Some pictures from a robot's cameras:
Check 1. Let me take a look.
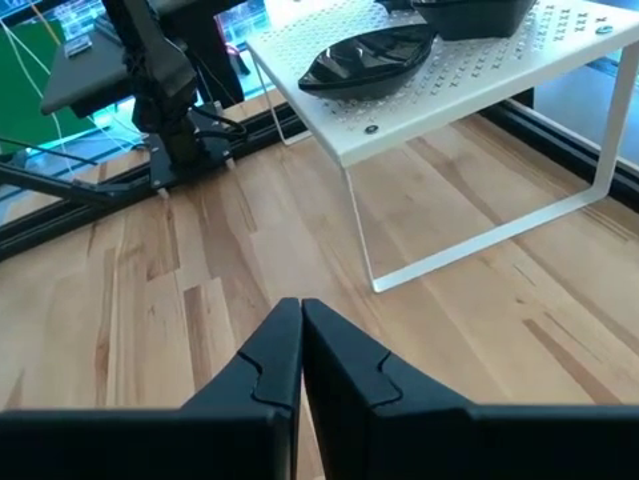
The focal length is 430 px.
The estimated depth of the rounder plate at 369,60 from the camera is 0.314 metres.
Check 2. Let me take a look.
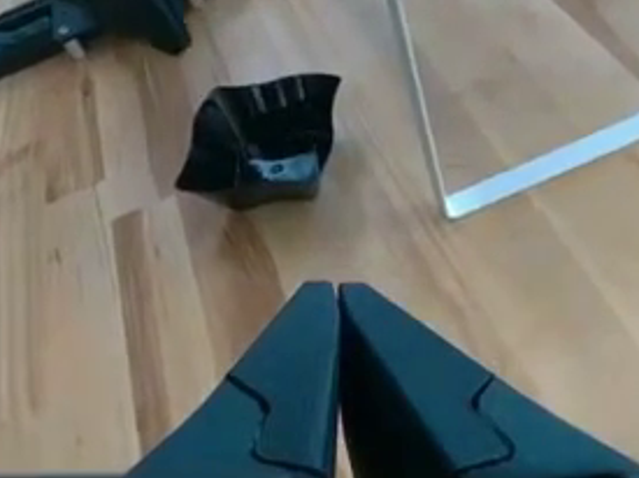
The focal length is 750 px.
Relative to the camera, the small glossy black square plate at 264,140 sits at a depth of 0.443 metres.
